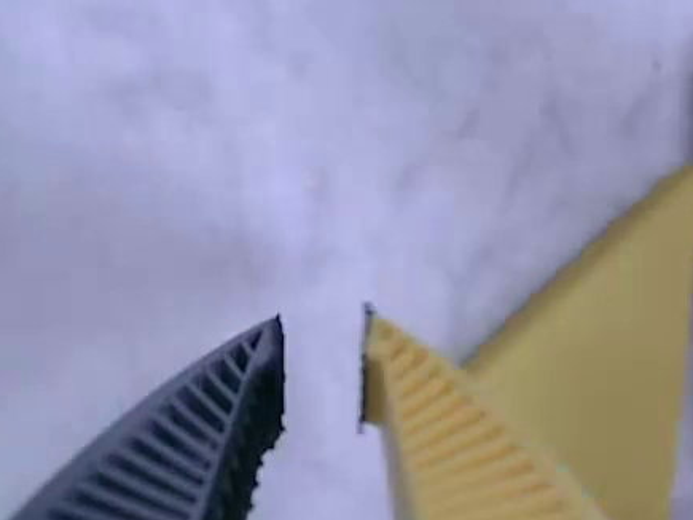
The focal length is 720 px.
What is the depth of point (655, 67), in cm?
13.6
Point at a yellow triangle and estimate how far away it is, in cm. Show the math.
Location: (583, 367)
Opposite edges: (485, 345), (683, 367)
Size in the image = sqrt((683 - 485)^2 + (367 - 345)^2) = 199 px
Real size: about 3.8 cm
Distance = focal length * real size / size in the image = 720 * 3.8 / 199 = 13.7 cm
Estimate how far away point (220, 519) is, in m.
0.09
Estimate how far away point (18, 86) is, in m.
0.14
